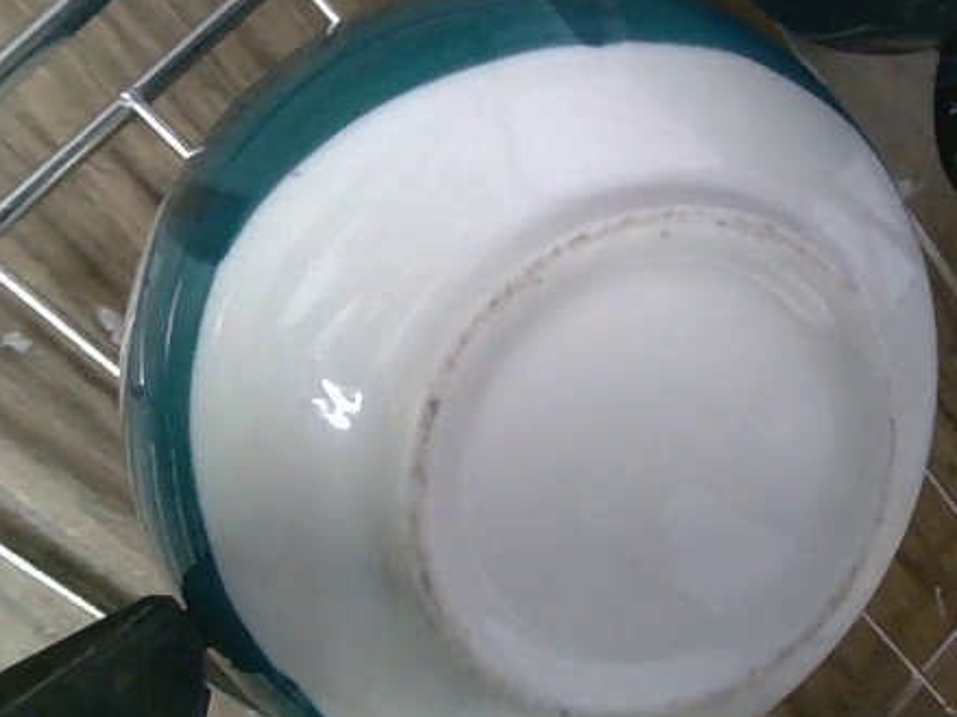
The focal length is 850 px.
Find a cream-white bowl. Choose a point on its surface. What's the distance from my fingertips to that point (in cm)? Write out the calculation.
Where the fingertips would meet: at (600, 651), depth ≈ 9.5 cm
Cream-white bowl: at (548, 410), depth ≈ 8.1 cm
Ahead = object depth - fingertip depth = 8.1 - 9.5 = -1.4 cm
Right of the fingertips ≈ -0.5 cm
Down from the fingertips ≈ -2.8 cm
Total distance = sqrt(ahead^2 + right^2 + down^2) = sqrt((-1.4)^2 + (-0.5)^2 + (-2.8)^2) = 3.2 cm
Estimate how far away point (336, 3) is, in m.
0.15
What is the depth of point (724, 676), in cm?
9.3
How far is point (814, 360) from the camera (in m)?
0.09
